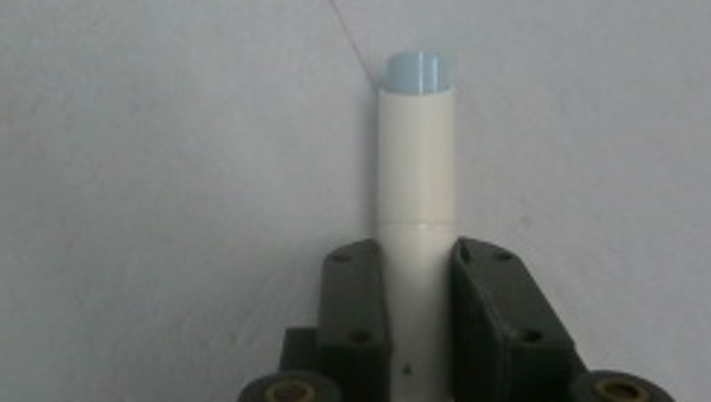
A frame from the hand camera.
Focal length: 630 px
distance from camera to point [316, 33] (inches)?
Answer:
5
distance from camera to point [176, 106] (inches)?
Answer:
4
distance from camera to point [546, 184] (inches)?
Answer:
5
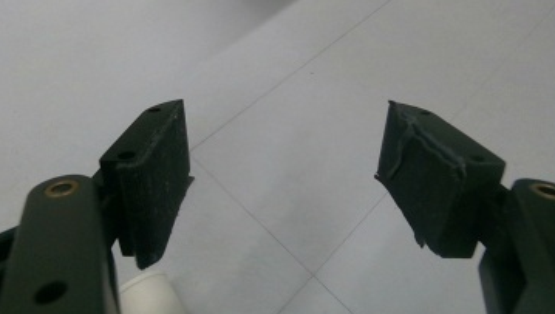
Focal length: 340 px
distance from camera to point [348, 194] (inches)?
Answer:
7
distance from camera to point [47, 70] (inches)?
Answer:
8
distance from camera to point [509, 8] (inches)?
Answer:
10
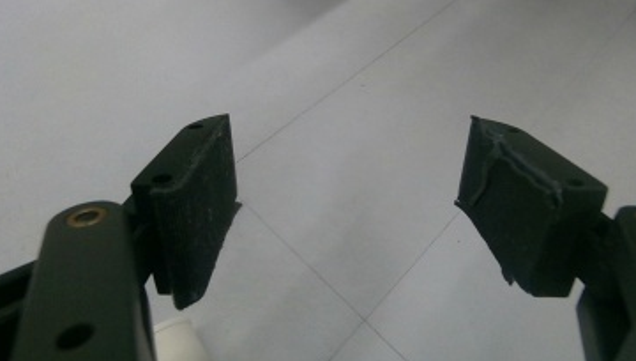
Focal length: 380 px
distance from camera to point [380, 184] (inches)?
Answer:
7
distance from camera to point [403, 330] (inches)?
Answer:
6
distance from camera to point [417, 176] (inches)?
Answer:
7
